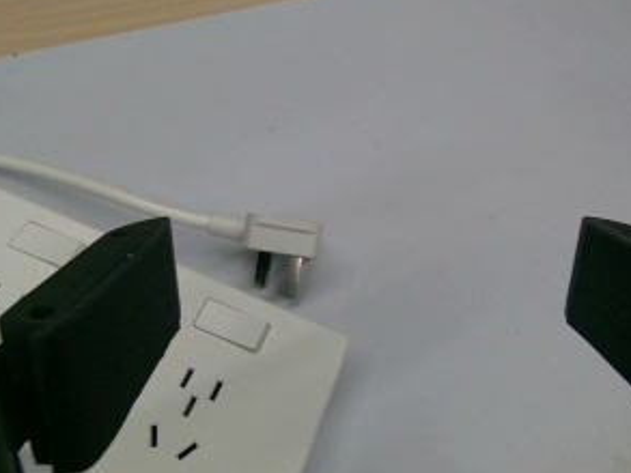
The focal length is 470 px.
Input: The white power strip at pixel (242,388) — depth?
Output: Depth: 186 mm.
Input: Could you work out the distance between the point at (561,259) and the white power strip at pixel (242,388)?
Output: The distance is about 186 mm.
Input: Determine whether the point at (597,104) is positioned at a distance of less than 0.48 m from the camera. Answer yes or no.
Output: Yes
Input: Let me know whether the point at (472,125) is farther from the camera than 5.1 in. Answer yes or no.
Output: Yes
